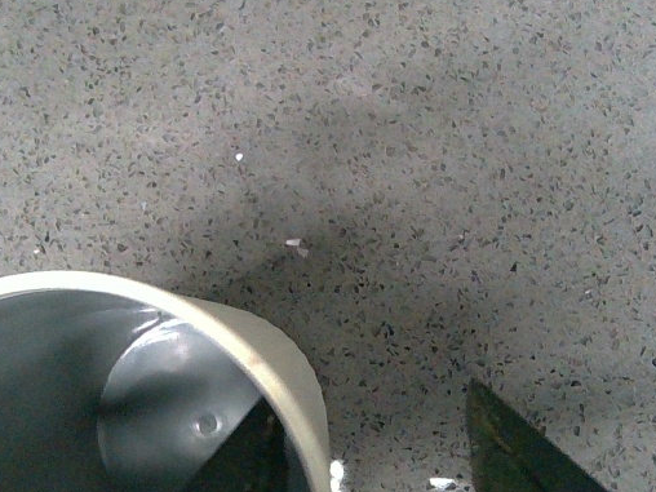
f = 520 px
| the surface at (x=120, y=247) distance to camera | 6.8 in |
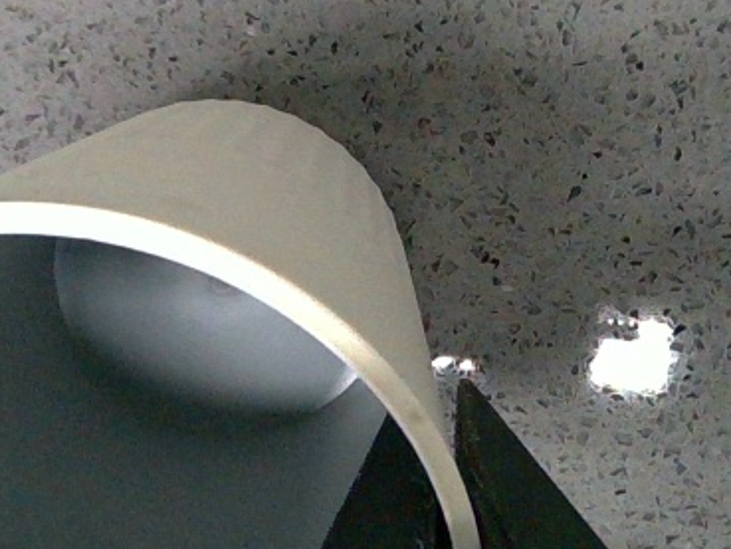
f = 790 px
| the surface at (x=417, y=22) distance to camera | 6.1 in |
